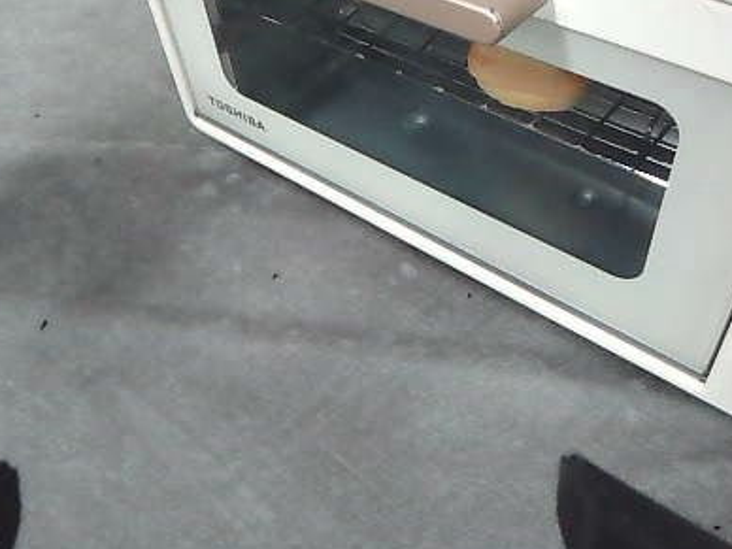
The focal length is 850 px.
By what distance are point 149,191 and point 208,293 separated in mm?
89

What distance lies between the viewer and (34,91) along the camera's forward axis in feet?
1.824

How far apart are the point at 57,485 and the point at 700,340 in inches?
10.93

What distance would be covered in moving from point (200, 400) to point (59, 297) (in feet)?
0.360

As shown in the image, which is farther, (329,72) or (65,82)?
(65,82)

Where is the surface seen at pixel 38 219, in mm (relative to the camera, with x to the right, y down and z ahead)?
(-191, -32, 483)

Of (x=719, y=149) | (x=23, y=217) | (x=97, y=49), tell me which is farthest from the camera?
(x=97, y=49)

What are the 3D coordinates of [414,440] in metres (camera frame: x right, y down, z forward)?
(0.021, 0.073, 0.378)

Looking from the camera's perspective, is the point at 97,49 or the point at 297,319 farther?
the point at 97,49

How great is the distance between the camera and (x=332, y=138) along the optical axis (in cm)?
42.4

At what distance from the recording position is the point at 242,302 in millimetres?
433

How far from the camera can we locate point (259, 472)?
1.227 ft

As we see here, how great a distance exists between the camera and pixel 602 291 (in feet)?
1.160

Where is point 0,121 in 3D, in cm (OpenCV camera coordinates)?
(-23.8, -10.0, 53.9)

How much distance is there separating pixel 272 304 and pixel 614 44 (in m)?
0.223

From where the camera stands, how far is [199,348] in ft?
1.370

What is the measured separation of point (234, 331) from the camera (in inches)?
16.63

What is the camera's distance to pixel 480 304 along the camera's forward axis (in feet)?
1.380

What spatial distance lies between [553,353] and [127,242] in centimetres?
23.5

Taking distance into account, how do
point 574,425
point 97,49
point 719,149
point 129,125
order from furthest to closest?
point 97,49, point 129,125, point 574,425, point 719,149

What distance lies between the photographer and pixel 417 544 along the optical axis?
1.145 feet

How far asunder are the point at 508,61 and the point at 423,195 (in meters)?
0.085

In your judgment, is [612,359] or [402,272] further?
[402,272]
